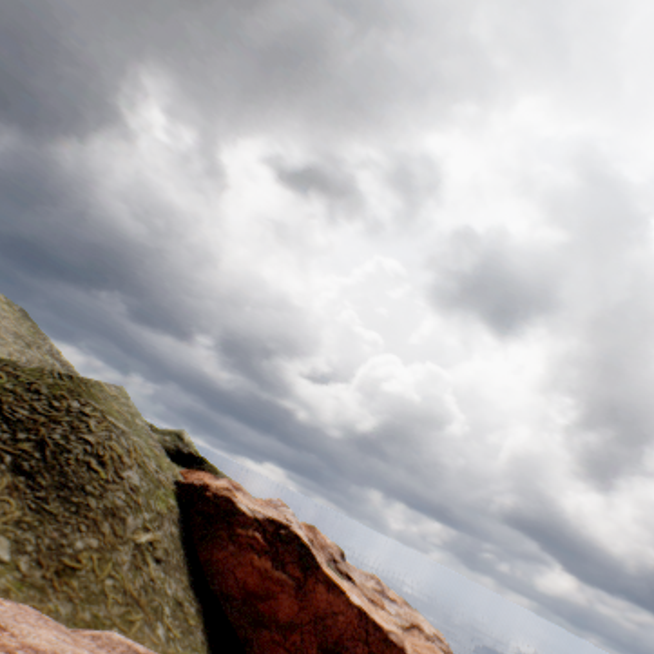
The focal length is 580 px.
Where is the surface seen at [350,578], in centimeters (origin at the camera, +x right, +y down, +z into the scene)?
(271, 2651, 6002)

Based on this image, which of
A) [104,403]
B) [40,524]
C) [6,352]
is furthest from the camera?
[6,352]

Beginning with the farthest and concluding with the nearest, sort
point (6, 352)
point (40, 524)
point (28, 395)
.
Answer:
point (6, 352), point (28, 395), point (40, 524)

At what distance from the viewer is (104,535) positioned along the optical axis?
34582mm

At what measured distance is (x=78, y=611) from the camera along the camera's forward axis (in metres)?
29.6

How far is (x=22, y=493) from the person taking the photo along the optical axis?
109ft

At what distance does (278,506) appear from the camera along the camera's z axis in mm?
56600

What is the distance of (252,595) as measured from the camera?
41.1 metres

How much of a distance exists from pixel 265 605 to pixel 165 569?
27.0 ft

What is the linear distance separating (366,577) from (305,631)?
25197 millimetres

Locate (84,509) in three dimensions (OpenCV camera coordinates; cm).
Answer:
(-1377, 1065, 3474)

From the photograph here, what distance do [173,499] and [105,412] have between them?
8008 mm

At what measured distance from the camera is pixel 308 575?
1666 inches

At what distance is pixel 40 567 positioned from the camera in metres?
30.4

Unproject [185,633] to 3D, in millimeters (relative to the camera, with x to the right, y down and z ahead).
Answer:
(-8168, 18208, 34841)

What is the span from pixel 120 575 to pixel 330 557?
100.0 feet

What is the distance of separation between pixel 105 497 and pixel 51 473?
348 centimetres

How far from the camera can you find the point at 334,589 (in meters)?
41.8

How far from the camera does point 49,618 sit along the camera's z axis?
26.7 meters

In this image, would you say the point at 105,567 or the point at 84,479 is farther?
the point at 84,479

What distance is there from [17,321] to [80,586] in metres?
51.4

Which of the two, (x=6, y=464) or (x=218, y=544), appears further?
(x=218, y=544)

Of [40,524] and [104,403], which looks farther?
[104,403]
